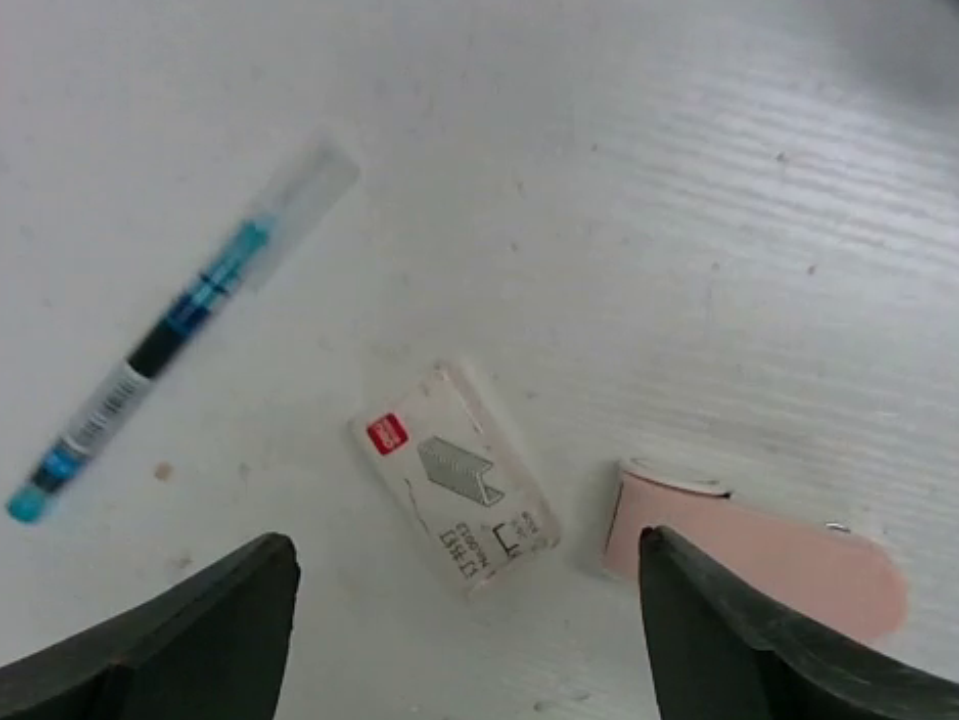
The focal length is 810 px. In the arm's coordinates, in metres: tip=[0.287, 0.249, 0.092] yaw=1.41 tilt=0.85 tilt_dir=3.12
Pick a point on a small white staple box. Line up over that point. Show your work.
Small white staple box: at (452, 475)
Going straight down, the gripper lands at: (508, 513)
Offset right in the image ~ -0.014 m
Offset up in the image ~ 0.010 m
Image right, in the arm's axes = (cos(yaw), sin(yaw)) = (cos(1.41), sin(1.41)) = (0.160, 0.987)
Image up, in the arm's axes = (-sin(yaw), cos(yaw)) = (-0.987, 0.160)
Move = offset right * image right + offset up * image up = -0.014 * (0.160, 0.987) + 0.010 * (-0.987, 0.160) = (-0.012, -0.012) m
Target = tip + move = (0.287, 0.249) + (-0.012, -0.012) = (0.275, 0.237) m
Length of the move = sqrt((-0.012)**2 + (-0.012)**2) = 0.017 m
Lined up to begin with (within 0.02 m)? 0.017 < 0.02, so yes
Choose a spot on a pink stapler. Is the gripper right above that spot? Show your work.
Pink stapler: at (757, 561)
Going straight down, the gripper lands at: (508, 513)
Offset right in the image ~ 0.057 m
Offset up in the image ~ -0.009 m
Image right, in the arm's axes = (cos(yaw), sin(yaw)) = (cos(1.41), sin(1.41)) = (0.160, 0.987)
Image up, in the arm's axes = (-sin(yaw), cos(yaw)) = (-0.987, 0.160)
Move = offset right * image right + offset up * image up = 0.057 * (0.160, 0.987) + (-0.009) * (-0.987, 0.160) = (0.018, 0.055) m
Target = tip + move = (0.287, 0.249) + (0.018, 0.055) = (0.305, 0.304) m
Length of the move = sqrt(0.018**2 + 0.055**2) = 0.058 m
Lined up (within 0.02 m)? 0.058 >= 0.02, so no
